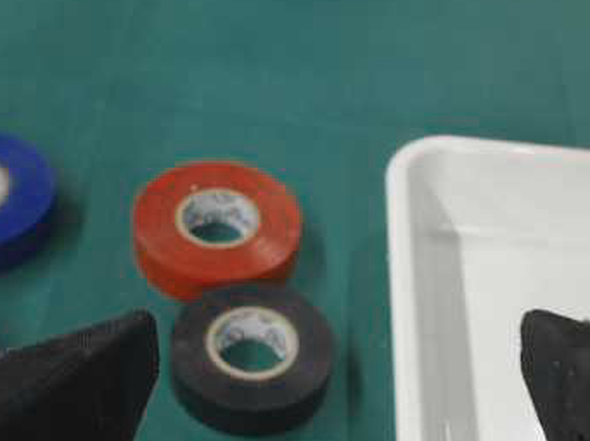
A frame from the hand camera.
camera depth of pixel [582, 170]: 19.5 inches
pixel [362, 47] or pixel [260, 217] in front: pixel [260, 217]
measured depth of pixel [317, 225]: 19.8 inches
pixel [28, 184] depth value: 19.0 inches
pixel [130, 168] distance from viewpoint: 20.3 inches
